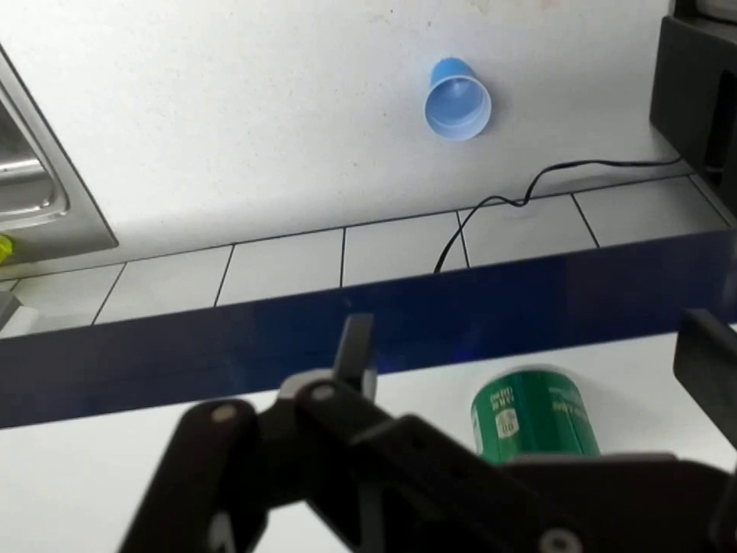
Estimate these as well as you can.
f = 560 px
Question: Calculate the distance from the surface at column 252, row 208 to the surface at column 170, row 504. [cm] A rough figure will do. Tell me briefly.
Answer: ~92 centimetres

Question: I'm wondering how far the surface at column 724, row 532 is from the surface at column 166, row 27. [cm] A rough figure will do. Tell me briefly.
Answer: Looks like 88 centimetres.

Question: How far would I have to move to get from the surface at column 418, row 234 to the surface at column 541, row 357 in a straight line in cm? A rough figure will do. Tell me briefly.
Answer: Just about 69 centimetres.

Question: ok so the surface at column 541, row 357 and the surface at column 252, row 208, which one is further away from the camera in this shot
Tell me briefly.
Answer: I'd go with the surface at column 252, row 208.

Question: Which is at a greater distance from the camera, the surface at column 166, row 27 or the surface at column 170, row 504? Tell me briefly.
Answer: The surface at column 166, row 27 sits farther back.

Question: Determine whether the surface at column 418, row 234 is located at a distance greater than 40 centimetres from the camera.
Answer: yes

